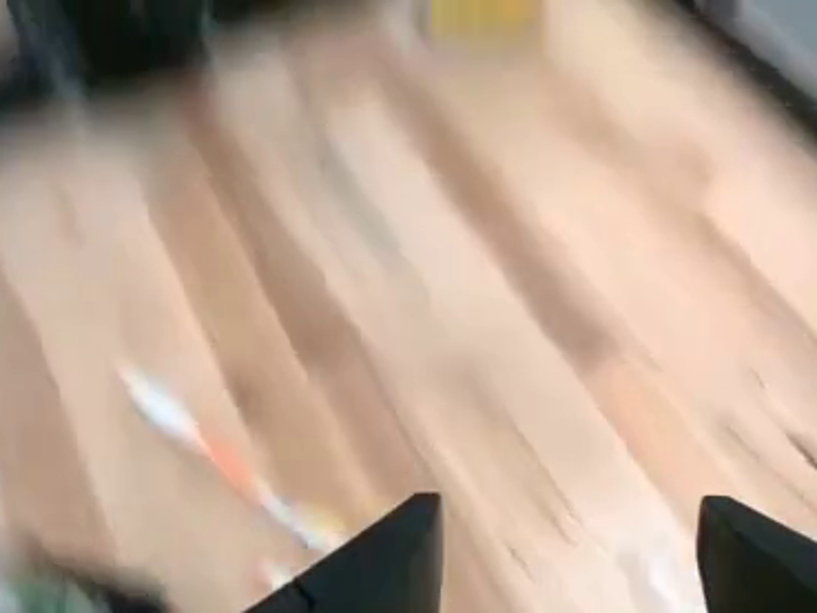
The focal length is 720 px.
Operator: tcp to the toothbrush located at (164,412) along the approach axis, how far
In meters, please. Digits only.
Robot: 0.297
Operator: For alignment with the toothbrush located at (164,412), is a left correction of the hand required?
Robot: Yep.
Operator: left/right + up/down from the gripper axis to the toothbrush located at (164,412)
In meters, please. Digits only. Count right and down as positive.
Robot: -0.212, 0.100
